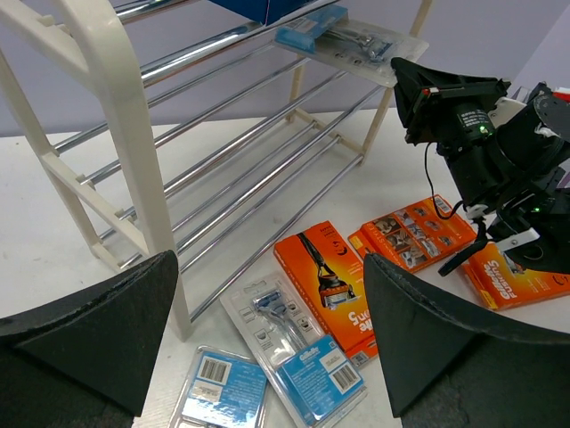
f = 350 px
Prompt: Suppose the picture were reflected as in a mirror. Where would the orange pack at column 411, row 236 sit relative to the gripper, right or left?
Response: Left

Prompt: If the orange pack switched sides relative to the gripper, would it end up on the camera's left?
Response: Yes

